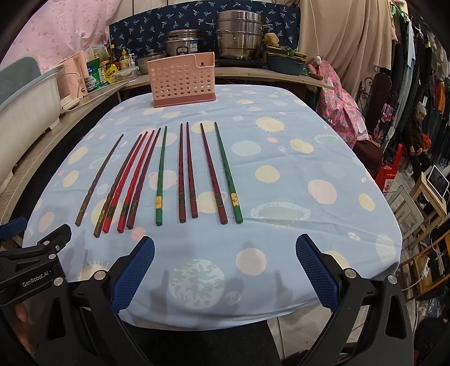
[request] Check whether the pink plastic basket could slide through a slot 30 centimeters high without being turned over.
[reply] Yes
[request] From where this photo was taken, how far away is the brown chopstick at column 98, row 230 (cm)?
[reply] 17.2 centimeters
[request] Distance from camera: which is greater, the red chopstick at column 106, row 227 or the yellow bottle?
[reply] The yellow bottle
